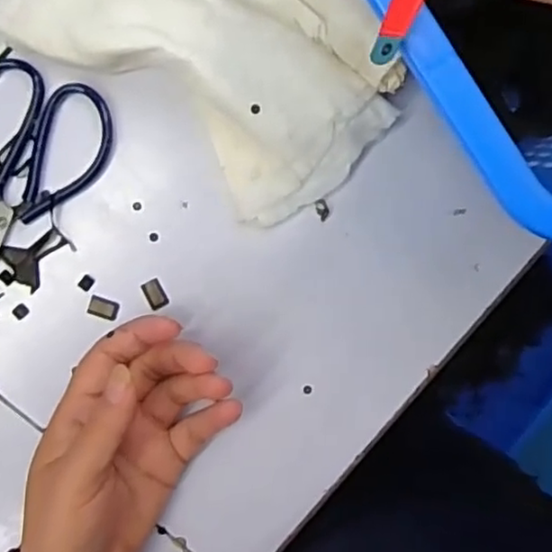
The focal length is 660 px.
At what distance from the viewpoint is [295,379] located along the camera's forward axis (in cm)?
38.1

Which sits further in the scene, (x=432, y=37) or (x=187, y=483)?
(x=187, y=483)

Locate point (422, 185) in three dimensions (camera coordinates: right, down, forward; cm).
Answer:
(8.5, -5.2, 38.0)

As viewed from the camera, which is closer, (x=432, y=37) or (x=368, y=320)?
(x=432, y=37)

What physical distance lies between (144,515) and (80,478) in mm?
62

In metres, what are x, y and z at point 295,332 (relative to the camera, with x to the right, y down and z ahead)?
(0.012, 0.033, 0.380)

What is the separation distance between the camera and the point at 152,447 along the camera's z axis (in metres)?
0.35

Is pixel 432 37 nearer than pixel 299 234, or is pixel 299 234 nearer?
pixel 432 37

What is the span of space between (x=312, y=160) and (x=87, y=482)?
202 mm

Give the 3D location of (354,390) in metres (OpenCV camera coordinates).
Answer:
(0.046, 0.067, 0.384)

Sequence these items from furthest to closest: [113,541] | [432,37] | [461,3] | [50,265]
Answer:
[50,265] > [113,541] > [461,3] > [432,37]

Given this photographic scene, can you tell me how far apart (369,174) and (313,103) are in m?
0.06

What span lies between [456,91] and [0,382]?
284 mm

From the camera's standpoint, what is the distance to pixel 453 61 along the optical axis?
0.27m

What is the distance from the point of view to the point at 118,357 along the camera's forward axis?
13.54 inches

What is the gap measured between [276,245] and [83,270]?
0.11 m

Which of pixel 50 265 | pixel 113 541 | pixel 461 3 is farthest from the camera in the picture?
pixel 50 265

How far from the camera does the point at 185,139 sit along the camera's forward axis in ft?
1.21

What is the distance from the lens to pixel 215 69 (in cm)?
33.7

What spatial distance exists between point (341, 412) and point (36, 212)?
20.7 cm

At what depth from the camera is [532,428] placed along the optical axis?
3.216 feet

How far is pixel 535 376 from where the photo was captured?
1.09m

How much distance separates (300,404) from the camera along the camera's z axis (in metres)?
0.38
